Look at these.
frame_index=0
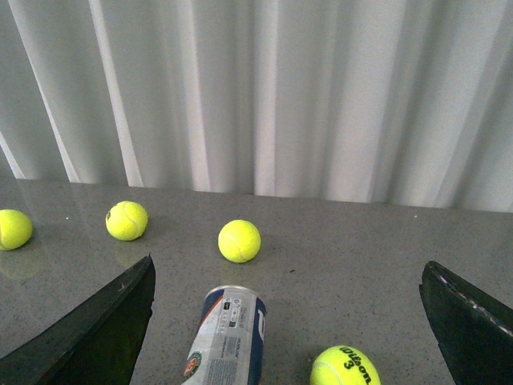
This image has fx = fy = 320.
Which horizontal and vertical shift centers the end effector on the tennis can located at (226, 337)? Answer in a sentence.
Correction is 39 millimeters to the left and 214 millimeters down.
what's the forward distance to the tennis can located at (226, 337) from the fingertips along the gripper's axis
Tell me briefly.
Still 131 millimeters.
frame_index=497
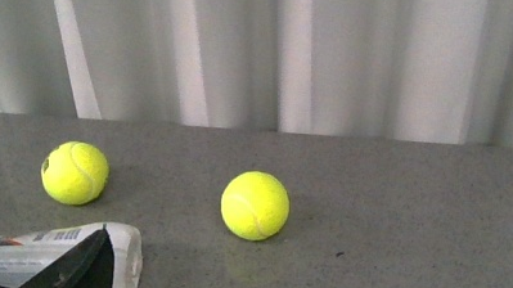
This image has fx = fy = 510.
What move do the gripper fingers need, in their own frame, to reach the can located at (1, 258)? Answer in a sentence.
Shift 226 millimeters to the left, 215 millimeters down and 220 millimeters forward.
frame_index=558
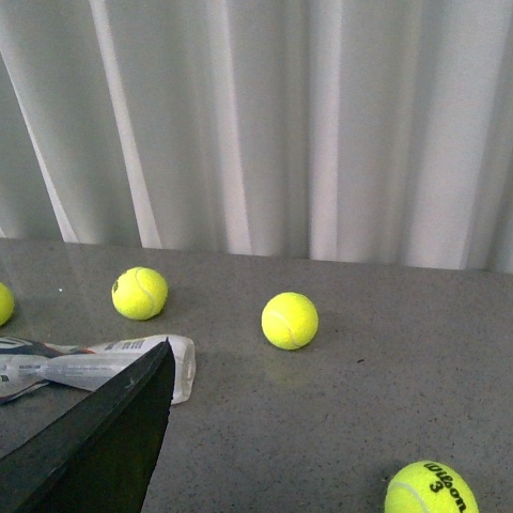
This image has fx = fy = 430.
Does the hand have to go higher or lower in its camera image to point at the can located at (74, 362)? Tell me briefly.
Looks like down.
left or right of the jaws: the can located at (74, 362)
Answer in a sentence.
Pretty sure it's left.
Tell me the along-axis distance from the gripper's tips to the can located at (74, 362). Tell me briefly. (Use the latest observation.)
Around 222 millimeters forward.
